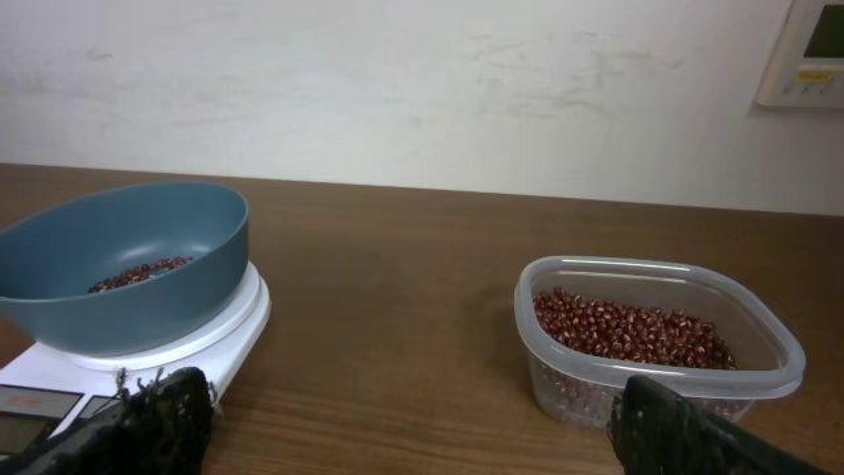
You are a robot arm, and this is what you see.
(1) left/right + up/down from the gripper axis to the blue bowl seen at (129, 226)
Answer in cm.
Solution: 25.0 left; 7.3 down
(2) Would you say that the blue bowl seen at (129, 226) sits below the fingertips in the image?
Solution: no
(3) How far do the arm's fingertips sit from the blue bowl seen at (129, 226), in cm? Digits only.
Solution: 37.0
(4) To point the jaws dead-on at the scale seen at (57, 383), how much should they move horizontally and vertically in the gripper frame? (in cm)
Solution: 24.1 left; 13.5 down
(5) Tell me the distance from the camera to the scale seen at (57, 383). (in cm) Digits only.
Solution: 28.2
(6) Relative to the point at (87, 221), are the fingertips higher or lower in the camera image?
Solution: lower
